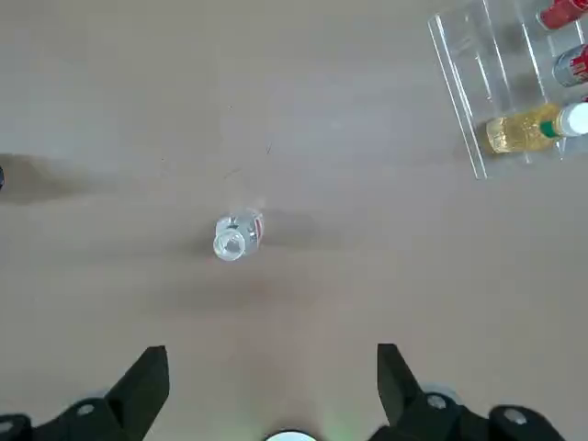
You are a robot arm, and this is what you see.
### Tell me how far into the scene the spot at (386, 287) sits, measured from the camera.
67.1 centimetres.

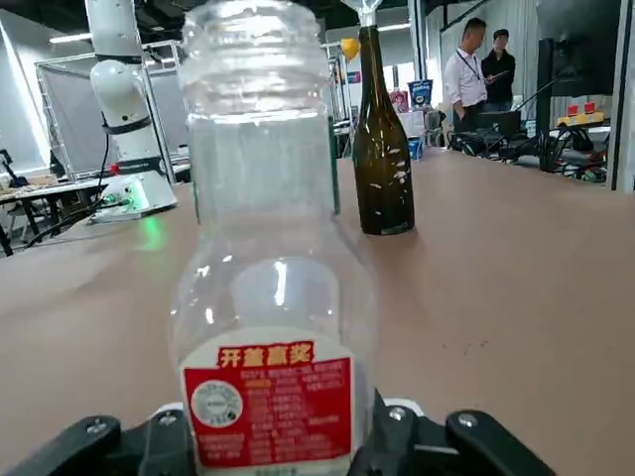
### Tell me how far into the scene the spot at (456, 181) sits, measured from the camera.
88.1 centimetres.

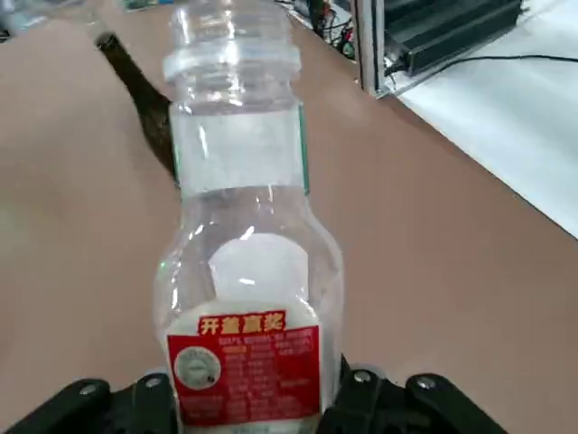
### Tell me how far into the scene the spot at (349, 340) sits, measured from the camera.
45.8 centimetres.

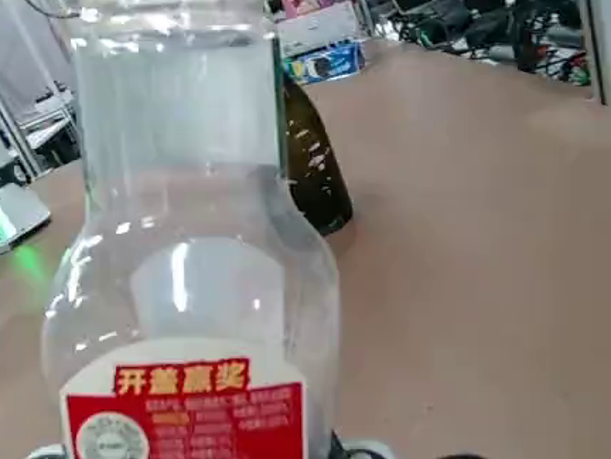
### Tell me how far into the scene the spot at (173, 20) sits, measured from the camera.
9.0 centimetres.

